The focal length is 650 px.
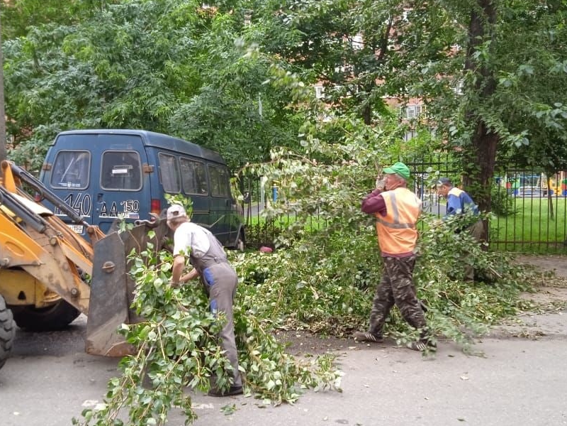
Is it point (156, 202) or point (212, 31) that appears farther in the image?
point (212, 31)

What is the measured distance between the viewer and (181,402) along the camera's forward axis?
14.1 ft

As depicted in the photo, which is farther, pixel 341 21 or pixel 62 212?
pixel 341 21

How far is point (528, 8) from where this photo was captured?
10.2 metres

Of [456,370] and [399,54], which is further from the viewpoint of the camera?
[399,54]

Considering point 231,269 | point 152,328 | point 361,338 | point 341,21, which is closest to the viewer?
point 152,328

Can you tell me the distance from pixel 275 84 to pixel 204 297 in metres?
3.29

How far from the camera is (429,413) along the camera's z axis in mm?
4808

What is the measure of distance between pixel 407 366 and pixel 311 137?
109 inches

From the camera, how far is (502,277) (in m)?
9.52

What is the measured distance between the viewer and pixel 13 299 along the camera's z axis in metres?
6.08

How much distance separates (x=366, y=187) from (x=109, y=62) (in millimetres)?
7514

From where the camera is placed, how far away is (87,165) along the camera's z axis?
995 centimetres

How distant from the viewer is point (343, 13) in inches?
503

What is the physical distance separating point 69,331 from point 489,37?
6768 millimetres

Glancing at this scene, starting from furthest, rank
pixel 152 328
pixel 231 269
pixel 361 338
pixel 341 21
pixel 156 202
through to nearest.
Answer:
pixel 341 21, pixel 156 202, pixel 361 338, pixel 231 269, pixel 152 328

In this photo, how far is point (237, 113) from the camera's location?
1313 centimetres

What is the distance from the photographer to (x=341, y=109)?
12.4 metres

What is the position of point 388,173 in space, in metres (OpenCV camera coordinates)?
(1.08, -0.40, 6.71)

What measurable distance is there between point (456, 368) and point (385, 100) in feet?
24.9

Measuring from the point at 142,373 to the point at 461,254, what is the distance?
17.1ft

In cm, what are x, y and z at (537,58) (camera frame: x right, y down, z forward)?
(347, -210, 891)

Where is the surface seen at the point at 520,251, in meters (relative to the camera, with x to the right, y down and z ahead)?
(5.27, 0.86, 14.42)
